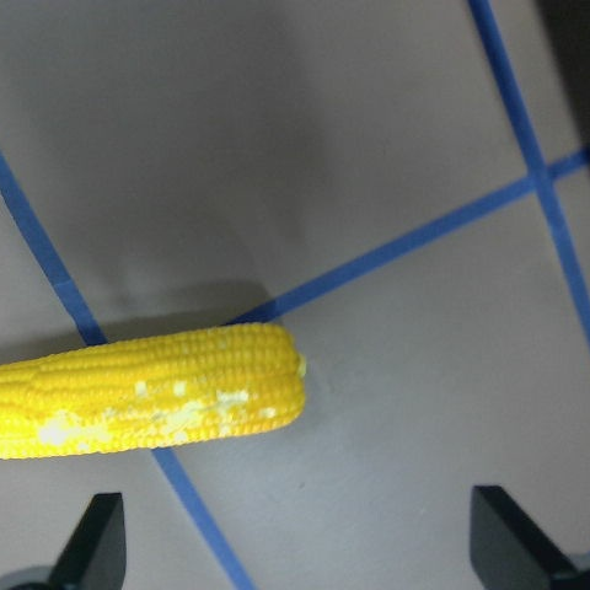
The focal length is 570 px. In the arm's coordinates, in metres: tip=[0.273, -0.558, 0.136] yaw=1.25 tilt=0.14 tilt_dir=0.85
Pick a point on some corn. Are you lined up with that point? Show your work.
Corn: at (194, 386)
Going straight down, the gripper lands at: (252, 395)
Error right in the image: about -0.025 m
Error up in the image: about 0.005 m
Image right, in the arm's axes = (cos(yaw), sin(yaw)) = (cos(1.25), sin(1.25)) = (0.315, 0.949)
Image up, in the arm's axes = (-sin(yaw), cos(yaw)) = (-0.949, 0.315)
Move = error right * image right + error up * image up = -0.025 * (0.315, 0.949) + 0.005 * (-0.949, 0.315) = (-0.013, -0.022) m
Goal = tip + move = (0.273, -0.558) + (-0.013, -0.022) = (0.260, -0.580) m
Length of the move = sqrt((-0.013)^2 + (-0.022)^2) = 0.026 m
Lined up (within 0.02 m)? 0.026 >= 0.02, so no
